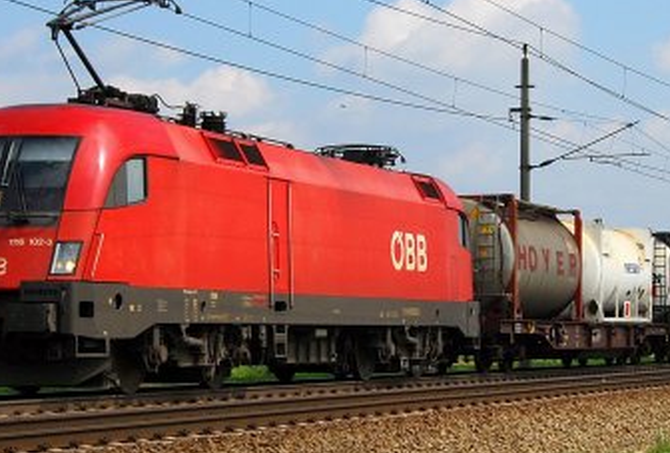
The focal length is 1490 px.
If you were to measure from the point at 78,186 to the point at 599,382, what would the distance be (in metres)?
12.8

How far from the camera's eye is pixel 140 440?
50.5ft

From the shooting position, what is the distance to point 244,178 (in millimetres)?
22576

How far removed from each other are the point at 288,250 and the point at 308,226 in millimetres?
829

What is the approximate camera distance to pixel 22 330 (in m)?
18.8

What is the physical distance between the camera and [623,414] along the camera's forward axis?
76.8 feet

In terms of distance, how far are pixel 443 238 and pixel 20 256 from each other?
12.1 meters

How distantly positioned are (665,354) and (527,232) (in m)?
12.6

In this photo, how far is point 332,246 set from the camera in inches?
990

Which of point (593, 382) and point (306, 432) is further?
point (593, 382)

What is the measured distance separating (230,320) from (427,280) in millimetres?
7549

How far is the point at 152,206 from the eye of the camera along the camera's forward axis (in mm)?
20228

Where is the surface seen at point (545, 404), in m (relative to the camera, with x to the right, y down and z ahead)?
(3.22, 2.72, 22.65)

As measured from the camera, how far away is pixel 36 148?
19737mm

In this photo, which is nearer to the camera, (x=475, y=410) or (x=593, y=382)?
(x=475, y=410)

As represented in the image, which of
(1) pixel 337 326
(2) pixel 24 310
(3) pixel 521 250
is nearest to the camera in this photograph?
(2) pixel 24 310

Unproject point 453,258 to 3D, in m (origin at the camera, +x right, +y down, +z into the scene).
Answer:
(2.40, 0.65, 30.00)

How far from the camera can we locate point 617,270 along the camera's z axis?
3915 centimetres

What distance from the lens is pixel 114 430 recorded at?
1578 centimetres

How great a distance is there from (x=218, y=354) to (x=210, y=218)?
2311mm

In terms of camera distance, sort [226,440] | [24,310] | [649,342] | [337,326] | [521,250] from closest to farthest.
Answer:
[226,440], [24,310], [337,326], [521,250], [649,342]

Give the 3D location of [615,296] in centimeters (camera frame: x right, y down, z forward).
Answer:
(741, 185, 3909)

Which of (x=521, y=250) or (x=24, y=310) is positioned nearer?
(x=24, y=310)
